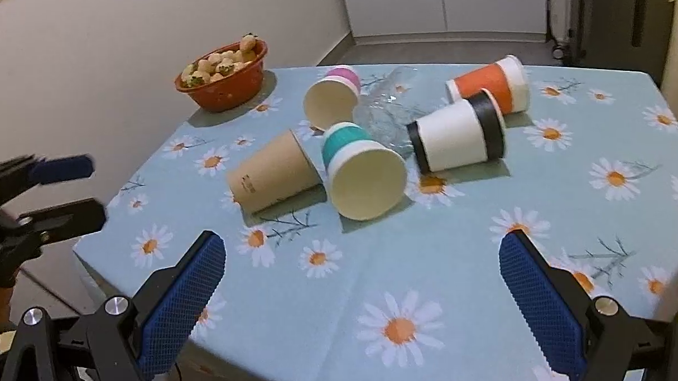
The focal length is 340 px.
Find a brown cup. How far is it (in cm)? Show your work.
Pixel: (274, 179)
Edge pixels: (255, 152), (285, 200)
Span in the image = sqrt((285 - 255)**2 + (200 - 152)**2) = 57 px
True span ~ 5.8 cm
Distance = focal length * true span / span in the image = 340 * 5.8 / 57 = 34.6 cm
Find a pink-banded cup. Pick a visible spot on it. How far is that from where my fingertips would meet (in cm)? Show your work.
Where the fingertips would meet: pixel (362, 235), depth ~ 12.9 cm
Pink-banded cup: pixel (333, 97), depth ~ 42.5 cm
Ahead = object depth - fingertip depth = 42.5 - 12.9 = 29.6 cm
Right of the fingertips ~ -3.4 cm
Down from the fingertips ~ -9.1 cm
Total distance = sqrt(ahead**2 + right**2 + down**2) = sqrt(29.6**2 + (-3.4)**2 + (-9.1)**2) = 31.2 cm
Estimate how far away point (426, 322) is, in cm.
22.9
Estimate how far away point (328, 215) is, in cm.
34.0
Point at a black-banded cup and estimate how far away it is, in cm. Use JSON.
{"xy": [457, 133], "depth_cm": 31.8}
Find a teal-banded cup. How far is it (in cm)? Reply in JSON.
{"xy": [362, 170], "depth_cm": 29.7}
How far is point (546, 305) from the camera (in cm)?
7.4
